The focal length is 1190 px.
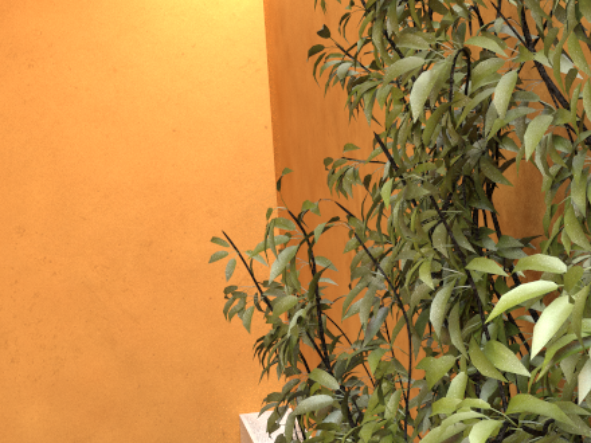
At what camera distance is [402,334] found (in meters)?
3.50

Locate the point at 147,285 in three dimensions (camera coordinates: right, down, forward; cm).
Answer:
(-68, 29, 558)

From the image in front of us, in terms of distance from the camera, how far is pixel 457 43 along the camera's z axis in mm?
1734

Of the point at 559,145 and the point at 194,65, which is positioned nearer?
the point at 559,145

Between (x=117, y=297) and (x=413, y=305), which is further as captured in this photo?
(x=117, y=297)

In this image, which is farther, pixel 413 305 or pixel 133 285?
pixel 133 285

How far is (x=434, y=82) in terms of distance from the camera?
1.57 metres

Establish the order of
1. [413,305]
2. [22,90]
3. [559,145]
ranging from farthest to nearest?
1. [22,90]
2. [559,145]
3. [413,305]

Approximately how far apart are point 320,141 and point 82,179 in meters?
1.47

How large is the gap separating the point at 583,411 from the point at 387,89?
1.08 meters

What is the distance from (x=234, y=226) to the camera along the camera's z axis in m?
5.63

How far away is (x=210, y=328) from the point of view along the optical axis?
18.5ft

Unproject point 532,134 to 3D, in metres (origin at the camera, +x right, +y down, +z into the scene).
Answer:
(0.31, -0.11, 1.53)

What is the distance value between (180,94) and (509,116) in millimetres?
4064

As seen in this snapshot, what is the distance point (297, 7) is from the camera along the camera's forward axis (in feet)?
15.4

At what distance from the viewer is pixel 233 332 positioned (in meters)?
5.67

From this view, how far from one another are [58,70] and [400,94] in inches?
142

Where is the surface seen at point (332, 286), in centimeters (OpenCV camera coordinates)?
(14, 24, 448)

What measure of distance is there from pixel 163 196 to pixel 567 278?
4.50 metres

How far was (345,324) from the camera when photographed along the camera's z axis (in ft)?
14.1

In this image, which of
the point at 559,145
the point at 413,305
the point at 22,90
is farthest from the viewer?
the point at 22,90

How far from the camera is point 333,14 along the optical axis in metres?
4.05

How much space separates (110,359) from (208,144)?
1.09 metres
